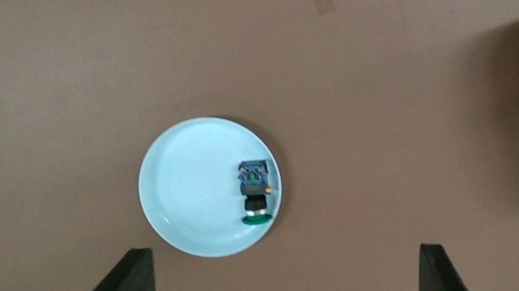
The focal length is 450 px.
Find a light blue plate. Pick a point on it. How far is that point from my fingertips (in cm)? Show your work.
Where the fingertips would meet: pixel (290, 253), depth ≈ 16.4 cm
Light blue plate: pixel (192, 201), depth ≈ 59.7 cm
Ahead = object depth − fingertip depth = 59.7 − 16.4 = 43.3 cm
Right of the fingertips ≈ -15.7 cm
Down from the fingertips ≈ 9.4 cm
Straight-line distance = √(ahead² + right² + down²) = √(43.3² + (-15.7)² + 9.4²) = 47.0 cm
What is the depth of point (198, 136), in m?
0.589
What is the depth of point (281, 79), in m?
0.586
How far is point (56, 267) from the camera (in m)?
0.607
